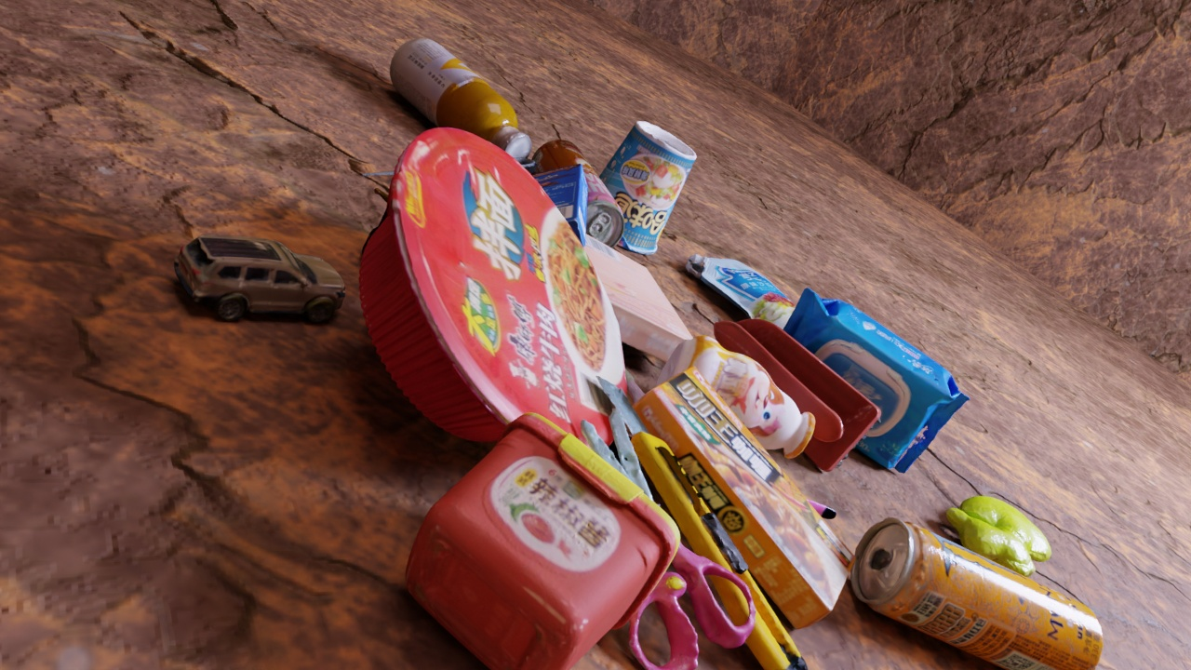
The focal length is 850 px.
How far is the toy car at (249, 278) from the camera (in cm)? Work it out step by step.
Edges: (175, 275), (345, 285)
Real size across the line of sight ≈ 9.3 cm
Size in the image = sqrt((345 - 175)^2 + (285 - 275)^2) = 170 px
Distance = focal length * real size / size in the image = 850 * 9.3 / 170 = 46.5 cm
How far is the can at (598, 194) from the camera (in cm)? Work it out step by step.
Edges: (541, 144), (621, 236)
Real size across the line of sight ≈ 11.7 cm
Size in the image = sqrt((621 - 541)^2 + (236 - 144)^2) = 122 px
Distance = focal length * real size / size in the image = 850 * 11.7 / 122 = 81.5 cm
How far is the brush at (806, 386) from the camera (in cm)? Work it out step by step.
Edges: (716, 322), (852, 449)
Real size across the line of sight ≈ 14.8 cm
Size in the image = sqrt((852 - 716)^2 + (449 - 322)^2) = 186 px
Distance = focal length * real size / size in the image = 850 * 14.8 / 186 = 67.6 cm
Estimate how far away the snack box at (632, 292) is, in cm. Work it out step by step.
Edges: (588, 236), (668, 356)
Real size across the line of sight ≈ 11.7 cm
Size in the image = sqrt((668 - 588)^2 + (356 - 236)^2) = 144 px
Distance = focal length * real size / size in the image = 850 * 11.7 / 144 = 69.1 cm
